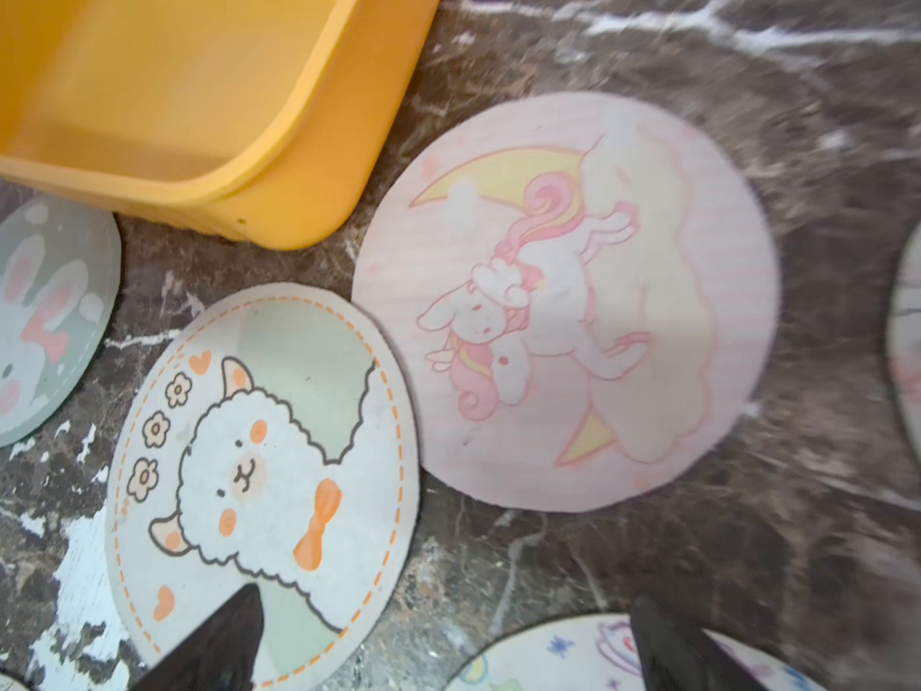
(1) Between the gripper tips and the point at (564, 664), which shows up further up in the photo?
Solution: The gripper tips are further up in the photo.
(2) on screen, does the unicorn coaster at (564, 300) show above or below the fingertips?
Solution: The unicorn coaster at (564, 300) appears above the fingertips in the picture.
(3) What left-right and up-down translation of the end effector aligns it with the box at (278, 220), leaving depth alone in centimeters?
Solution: Move the gripper 8.0 cm left and 5.7 cm up.
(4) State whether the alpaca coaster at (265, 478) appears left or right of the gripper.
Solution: Left!
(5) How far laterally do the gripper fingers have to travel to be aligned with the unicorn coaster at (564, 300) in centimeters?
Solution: 4.7 cm right.
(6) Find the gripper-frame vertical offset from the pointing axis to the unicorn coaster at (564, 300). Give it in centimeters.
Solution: Around 3.0 cm up, I think.
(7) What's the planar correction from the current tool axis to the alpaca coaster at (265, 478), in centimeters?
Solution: Aligning the claw with the alpaca coaster at (265, 478) in the end effector's frame takes 9.1 cm left and 4.9 cm down.
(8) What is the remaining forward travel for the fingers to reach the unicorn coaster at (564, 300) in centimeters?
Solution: 9.6 cm from the fingertips.
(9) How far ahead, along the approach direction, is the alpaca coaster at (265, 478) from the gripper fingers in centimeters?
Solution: About 7.8 cm along the axis.
